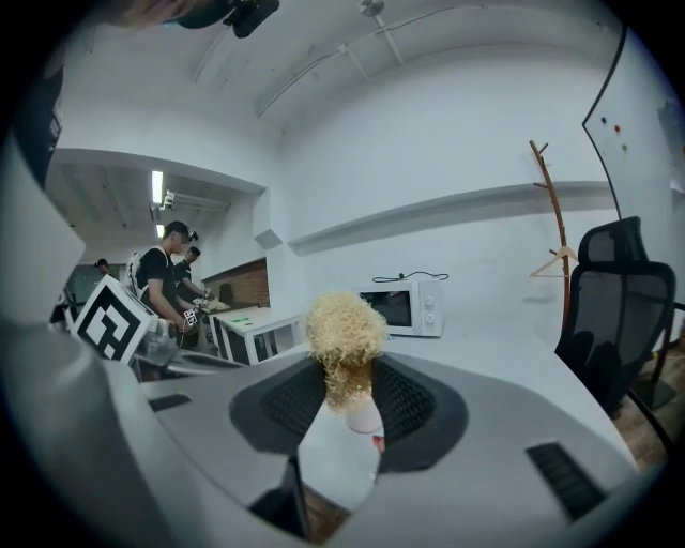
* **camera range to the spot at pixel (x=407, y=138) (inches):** 36
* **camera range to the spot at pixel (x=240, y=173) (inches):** 51
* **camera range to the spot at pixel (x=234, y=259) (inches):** 99
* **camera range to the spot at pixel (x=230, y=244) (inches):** 104
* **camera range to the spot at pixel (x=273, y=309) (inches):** 66
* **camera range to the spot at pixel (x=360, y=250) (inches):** 52
